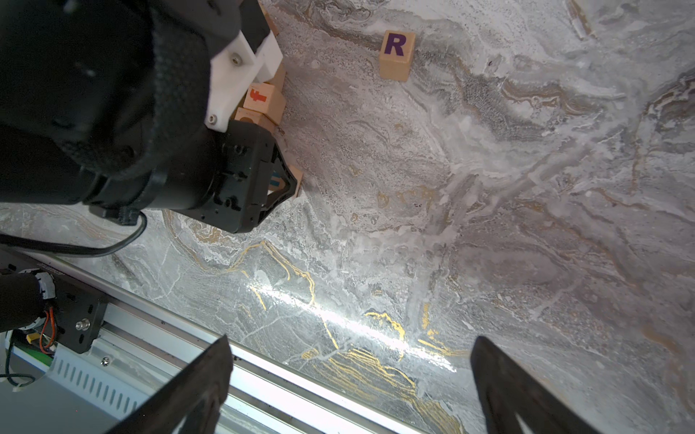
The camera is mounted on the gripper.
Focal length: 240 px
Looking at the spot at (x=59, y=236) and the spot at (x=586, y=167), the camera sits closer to the spot at (x=586, y=167).
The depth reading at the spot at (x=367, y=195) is 26 cm.
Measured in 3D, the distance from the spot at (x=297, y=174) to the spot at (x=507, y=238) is 22 cm.
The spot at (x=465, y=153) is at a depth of 24 cm.
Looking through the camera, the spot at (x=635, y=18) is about 23 cm away.
